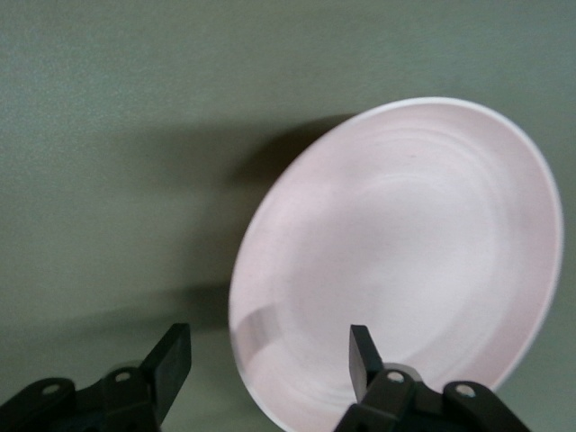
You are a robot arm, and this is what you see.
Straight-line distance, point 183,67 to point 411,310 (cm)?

18.7 centimeters

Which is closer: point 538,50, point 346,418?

point 346,418

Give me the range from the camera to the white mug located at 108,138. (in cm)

not in view

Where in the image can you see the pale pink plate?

396,261

